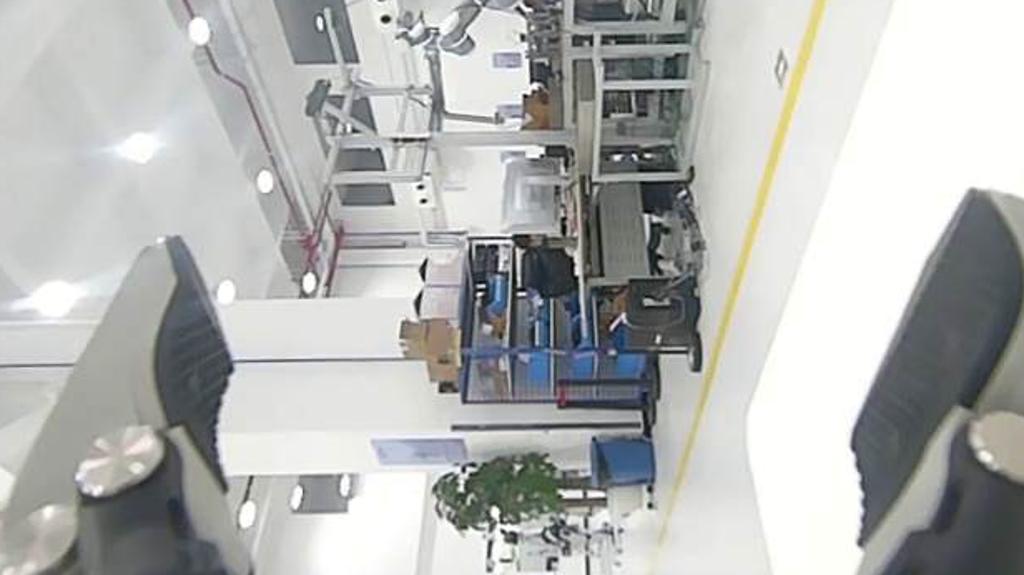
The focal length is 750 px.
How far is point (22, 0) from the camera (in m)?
4.50
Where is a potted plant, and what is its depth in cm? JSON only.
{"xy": [511, 486], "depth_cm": 624.8}
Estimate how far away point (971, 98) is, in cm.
45.2
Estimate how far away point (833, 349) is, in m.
0.68
